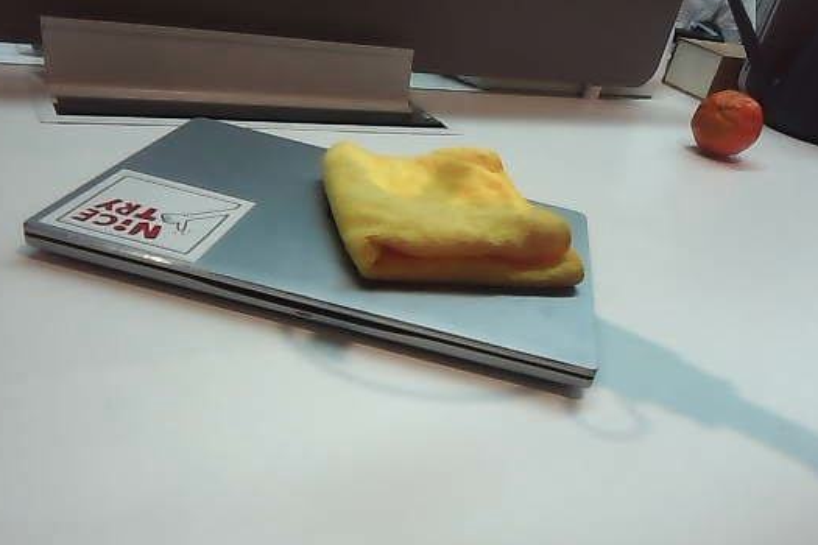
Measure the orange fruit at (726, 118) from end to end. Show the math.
Real span ≈ 7.3 cm
Opposite edges: (726, 91), (726, 154)
Span in the image = 154 − 91 = 63 px
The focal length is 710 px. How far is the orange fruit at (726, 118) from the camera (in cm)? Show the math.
Distance from the camera = focal length × real span ÷ span in the image = 710 × 7.3 ÷ 63 = 82.3 cm
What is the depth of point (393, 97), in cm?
80.0
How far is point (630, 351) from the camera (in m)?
0.438
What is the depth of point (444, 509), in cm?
29.9
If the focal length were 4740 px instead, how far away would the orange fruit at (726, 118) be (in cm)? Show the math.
Distance from the camera = focal length × real span ÷ span in the image = 4740 × 7.3 ÷ 63 = 549.2 cm
